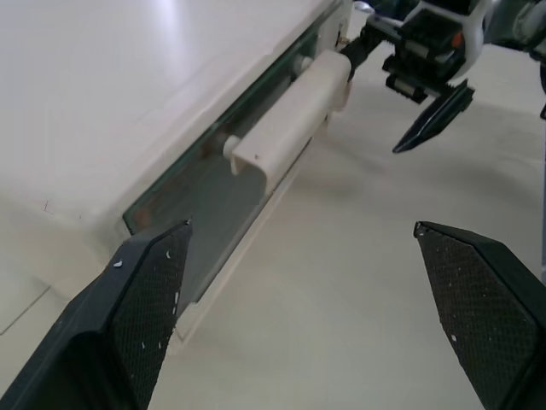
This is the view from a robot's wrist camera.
1. I want to know how far the spot at pixel column 87, row 289 is from the camera. In cm, please.
6.5 cm.
2. What depth does the camera see the spot at pixel column 414, row 32 at? In cm, please.
24.4 cm.
3. Relative to the camera, is the spot at pixel column 458, row 27 farther off than the spot at pixel column 140, row 188?
Yes.
4. is the spot at pixel column 165, row 243 behind the spot at pixel column 97, row 131 depth-wise
No.
5. Can you tell how far the spot at pixel column 103, row 140 is from the camera? In cm, please.
14.0 cm.
